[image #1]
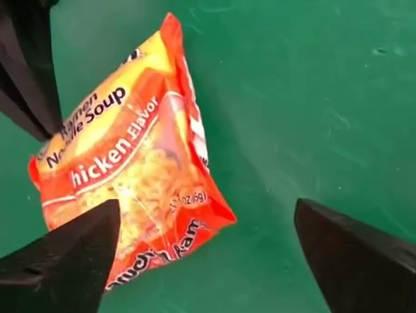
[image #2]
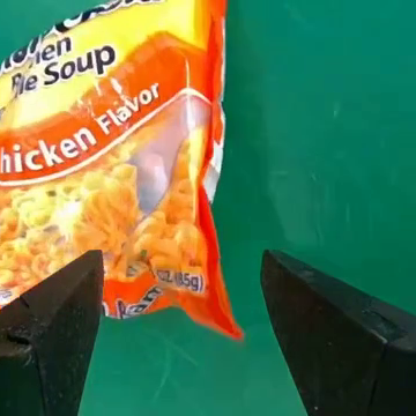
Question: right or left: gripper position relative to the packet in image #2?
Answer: Right.

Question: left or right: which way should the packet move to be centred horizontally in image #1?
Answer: Right.

